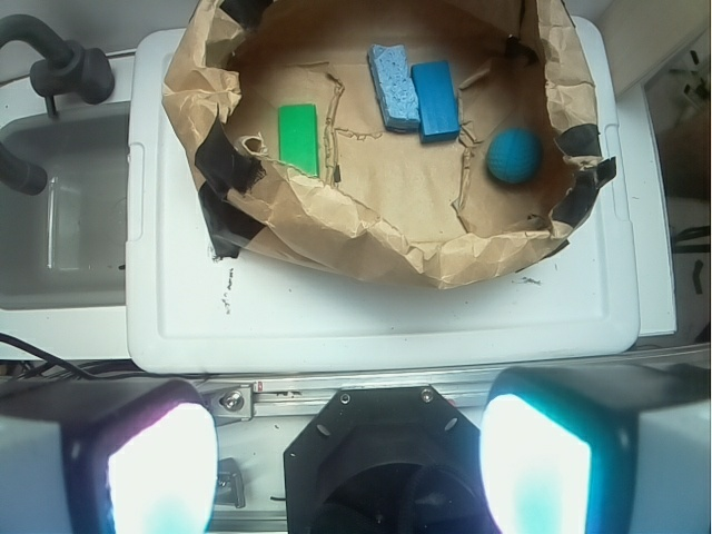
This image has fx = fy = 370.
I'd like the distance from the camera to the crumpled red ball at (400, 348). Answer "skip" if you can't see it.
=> skip
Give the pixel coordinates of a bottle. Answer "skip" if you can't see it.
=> skip
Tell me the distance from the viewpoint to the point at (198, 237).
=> 11.9 inches.
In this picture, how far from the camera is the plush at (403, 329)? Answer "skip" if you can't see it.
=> skip
